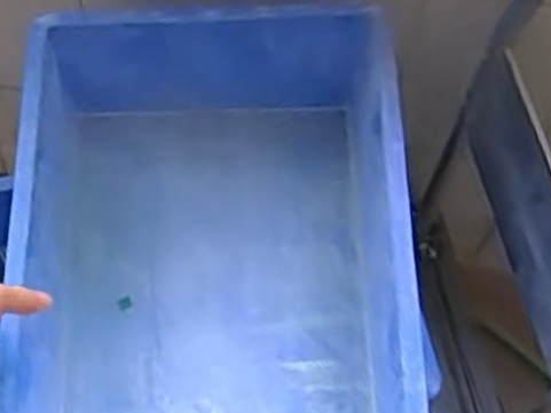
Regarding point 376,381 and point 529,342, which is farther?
point 529,342

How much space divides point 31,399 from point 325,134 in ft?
1.485

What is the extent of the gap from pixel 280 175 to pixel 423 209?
32.8cm

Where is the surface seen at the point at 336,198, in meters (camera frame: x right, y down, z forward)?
(0.065, -0.008, 0.948)

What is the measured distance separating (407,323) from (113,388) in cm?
32.1

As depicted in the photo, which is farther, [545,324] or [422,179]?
[422,179]

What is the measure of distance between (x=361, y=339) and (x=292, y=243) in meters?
0.126

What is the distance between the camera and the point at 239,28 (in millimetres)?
875

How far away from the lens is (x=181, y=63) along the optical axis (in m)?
0.918

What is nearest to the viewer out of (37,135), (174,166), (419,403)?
(419,403)

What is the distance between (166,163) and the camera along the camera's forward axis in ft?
3.128

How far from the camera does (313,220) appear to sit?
0.938 meters

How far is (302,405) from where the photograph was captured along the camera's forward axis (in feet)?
2.771

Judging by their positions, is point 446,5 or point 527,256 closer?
point 527,256

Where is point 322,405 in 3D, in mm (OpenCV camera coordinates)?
(46, 197, 847)

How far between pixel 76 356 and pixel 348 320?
0.283 metres

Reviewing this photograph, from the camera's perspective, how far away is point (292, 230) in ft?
3.056

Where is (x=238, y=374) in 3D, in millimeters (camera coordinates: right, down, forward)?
(-37, 170, 860)

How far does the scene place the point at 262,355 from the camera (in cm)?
87.3

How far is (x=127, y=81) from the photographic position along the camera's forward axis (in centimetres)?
93.6

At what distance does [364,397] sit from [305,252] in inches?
6.57

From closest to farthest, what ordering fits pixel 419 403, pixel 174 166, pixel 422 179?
pixel 419 403, pixel 174 166, pixel 422 179

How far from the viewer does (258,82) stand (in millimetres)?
967
